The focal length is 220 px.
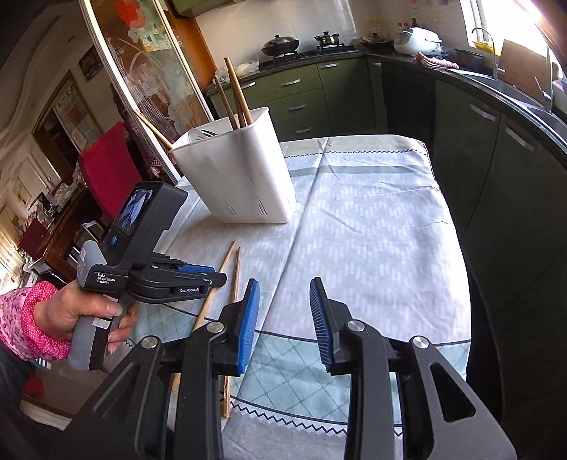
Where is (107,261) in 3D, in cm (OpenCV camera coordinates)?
(-14.1, 2.2, 13.5)

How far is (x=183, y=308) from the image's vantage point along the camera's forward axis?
0.905 ft

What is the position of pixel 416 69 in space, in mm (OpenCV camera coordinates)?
(637, -779, 657)

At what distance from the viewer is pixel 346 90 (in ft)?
4.57

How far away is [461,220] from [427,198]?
78.2cm

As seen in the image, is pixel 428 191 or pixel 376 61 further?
pixel 376 61

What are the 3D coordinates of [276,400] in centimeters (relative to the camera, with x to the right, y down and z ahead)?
(-0.5, 16.5, 17.0)

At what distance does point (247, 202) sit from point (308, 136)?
1.67m

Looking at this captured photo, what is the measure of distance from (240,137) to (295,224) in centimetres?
14.9

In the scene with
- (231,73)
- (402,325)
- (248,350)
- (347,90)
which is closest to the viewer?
(248,350)

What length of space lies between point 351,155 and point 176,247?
0.37 m

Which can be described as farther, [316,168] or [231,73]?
[316,168]

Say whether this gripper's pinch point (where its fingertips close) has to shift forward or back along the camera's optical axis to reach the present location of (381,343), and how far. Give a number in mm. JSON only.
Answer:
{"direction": "back", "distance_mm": 63}

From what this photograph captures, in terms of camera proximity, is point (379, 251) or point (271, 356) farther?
point (379, 251)

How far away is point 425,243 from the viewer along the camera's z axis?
22.8 centimetres

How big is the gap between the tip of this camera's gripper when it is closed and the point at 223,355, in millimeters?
65

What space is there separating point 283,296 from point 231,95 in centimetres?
169.8

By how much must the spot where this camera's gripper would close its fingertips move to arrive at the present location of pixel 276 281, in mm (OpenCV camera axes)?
(-7, 22, 134)

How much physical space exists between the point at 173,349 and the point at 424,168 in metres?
0.41

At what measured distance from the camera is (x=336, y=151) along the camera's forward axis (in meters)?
0.41

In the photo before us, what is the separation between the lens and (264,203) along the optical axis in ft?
0.96

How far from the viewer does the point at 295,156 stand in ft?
1.44

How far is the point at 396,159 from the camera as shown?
343 millimetres

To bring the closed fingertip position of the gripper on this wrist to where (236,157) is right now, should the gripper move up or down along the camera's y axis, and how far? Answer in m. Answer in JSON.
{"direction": "up", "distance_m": 0.123}

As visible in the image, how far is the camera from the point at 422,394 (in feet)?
0.14

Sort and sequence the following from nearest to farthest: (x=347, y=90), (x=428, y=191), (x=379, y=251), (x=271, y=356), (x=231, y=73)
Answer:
(x=231, y=73)
(x=271, y=356)
(x=379, y=251)
(x=428, y=191)
(x=347, y=90)

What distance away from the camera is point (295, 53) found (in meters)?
1.37
